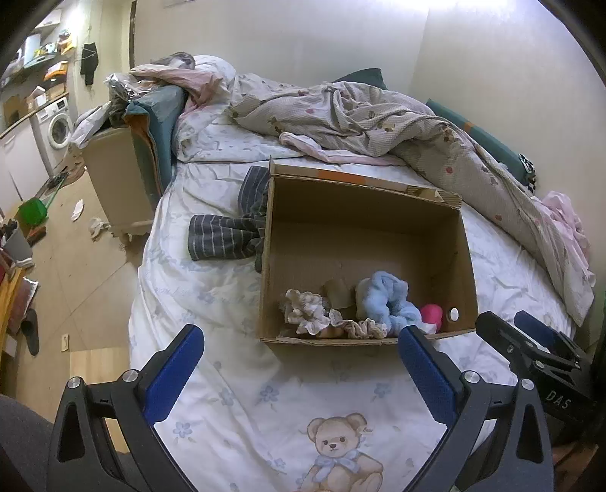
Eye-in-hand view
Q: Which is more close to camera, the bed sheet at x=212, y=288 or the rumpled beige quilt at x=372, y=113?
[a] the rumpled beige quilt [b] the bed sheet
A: b
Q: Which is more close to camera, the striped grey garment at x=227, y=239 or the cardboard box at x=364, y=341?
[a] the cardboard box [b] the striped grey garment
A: a
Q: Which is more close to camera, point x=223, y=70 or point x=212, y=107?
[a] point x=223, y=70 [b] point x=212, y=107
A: b
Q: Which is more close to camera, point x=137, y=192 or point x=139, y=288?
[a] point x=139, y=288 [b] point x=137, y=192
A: a
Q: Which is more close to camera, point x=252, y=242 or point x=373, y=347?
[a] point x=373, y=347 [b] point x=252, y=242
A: a
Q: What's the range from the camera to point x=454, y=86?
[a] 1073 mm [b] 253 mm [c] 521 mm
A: a
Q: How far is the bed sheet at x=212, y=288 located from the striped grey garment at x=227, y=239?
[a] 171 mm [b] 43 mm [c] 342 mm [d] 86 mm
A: d
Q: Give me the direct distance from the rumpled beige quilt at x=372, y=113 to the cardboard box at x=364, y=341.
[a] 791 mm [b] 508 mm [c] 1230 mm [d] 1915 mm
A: a
